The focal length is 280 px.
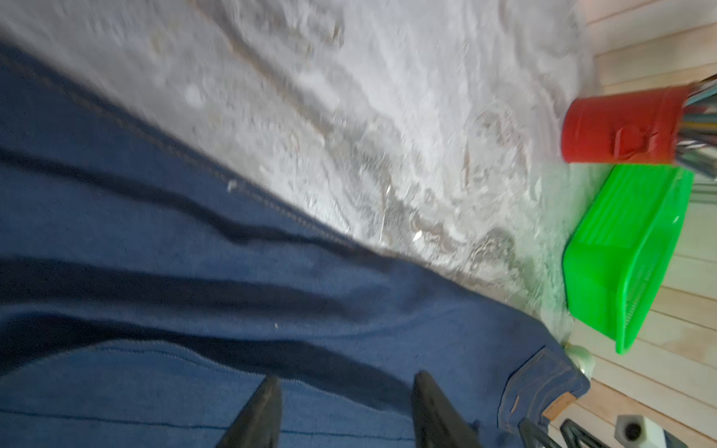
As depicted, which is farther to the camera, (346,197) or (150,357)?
(346,197)

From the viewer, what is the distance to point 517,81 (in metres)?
0.34

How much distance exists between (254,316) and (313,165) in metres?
0.11

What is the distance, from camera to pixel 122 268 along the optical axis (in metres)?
0.15

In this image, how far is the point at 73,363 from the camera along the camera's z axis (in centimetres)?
13.9

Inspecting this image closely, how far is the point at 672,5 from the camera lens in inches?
15.18

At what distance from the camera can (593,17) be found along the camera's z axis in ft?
1.38

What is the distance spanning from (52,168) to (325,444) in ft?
0.89

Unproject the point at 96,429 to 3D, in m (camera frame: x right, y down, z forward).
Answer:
(-0.150, 0.110, 0.151)

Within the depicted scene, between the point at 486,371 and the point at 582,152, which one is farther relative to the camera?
the point at 582,152

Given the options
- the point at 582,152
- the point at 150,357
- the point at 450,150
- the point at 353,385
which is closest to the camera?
the point at 150,357

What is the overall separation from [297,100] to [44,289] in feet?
0.55

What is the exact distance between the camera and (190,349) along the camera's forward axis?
172mm

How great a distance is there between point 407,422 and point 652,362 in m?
0.66

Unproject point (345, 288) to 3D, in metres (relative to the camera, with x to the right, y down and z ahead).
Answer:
(-0.011, 0.050, 0.229)

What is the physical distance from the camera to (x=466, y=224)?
33.1 cm

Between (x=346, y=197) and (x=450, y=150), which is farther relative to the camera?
(x=450, y=150)

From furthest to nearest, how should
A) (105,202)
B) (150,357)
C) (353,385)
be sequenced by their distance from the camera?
(353,385), (150,357), (105,202)

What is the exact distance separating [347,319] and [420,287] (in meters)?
0.08

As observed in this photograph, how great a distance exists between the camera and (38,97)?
121mm

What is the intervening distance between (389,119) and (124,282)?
0.21 m

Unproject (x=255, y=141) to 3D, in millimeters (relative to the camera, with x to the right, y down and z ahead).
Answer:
(-67, -50, 180)

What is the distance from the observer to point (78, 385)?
142 mm
